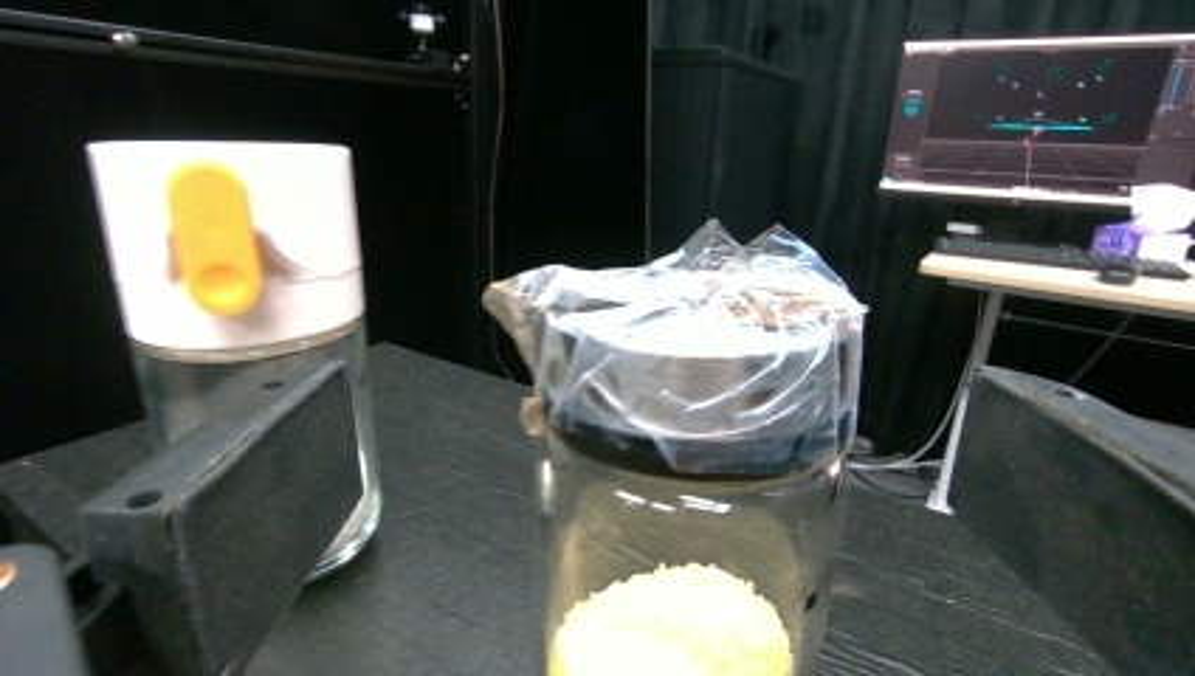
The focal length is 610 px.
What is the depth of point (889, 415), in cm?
188.9
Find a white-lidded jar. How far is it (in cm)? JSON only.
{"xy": [226, 212], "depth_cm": 13.1}
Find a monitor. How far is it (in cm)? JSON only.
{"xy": [1044, 119], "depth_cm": 133.7}
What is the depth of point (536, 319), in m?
0.099
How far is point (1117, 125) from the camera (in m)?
1.279
